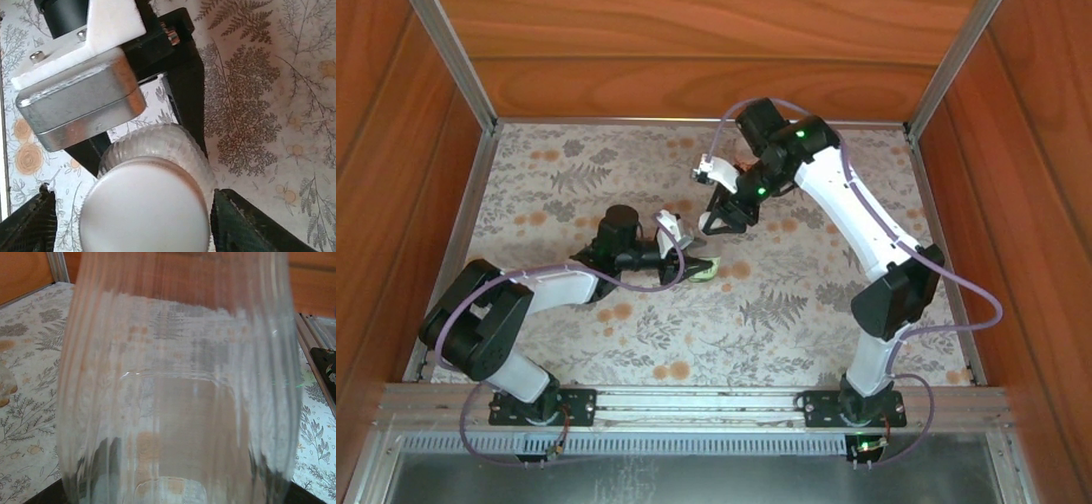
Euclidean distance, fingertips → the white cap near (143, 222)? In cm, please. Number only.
0.9
